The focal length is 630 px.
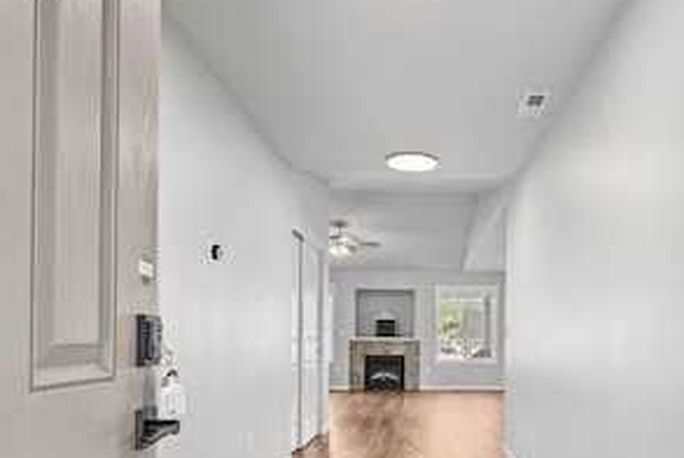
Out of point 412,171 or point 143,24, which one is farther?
point 412,171

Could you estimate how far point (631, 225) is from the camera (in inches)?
89.0

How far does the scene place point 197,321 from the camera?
325 cm

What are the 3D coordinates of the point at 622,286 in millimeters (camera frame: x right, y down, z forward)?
(1107, 216, 2347)

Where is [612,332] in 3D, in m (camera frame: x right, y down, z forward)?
(1.12, 0.42, 2.43)

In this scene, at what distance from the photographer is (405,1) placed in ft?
8.93

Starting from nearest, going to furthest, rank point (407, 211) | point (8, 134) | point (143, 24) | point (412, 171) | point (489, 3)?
point (8, 134) < point (143, 24) < point (489, 3) < point (412, 171) < point (407, 211)

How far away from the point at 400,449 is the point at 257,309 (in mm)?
2410

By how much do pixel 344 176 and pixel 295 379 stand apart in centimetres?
187

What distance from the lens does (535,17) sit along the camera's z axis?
2.73 metres

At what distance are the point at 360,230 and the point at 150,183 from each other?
25.8 ft

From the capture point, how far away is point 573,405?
122 inches

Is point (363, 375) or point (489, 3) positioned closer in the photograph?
point (489, 3)

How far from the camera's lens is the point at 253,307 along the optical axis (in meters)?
4.27

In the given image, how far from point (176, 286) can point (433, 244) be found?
7.10 m

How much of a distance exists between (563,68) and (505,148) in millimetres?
1394

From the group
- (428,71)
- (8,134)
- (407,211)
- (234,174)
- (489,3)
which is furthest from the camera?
(407,211)

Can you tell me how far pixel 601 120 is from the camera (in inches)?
110

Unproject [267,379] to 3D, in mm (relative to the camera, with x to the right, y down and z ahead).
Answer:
(-497, 1072, 4562)

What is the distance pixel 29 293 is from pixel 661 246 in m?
1.79

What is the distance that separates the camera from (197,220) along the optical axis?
3.34 m

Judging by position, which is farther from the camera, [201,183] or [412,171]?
[412,171]

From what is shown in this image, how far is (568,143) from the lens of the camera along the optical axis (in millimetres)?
3452
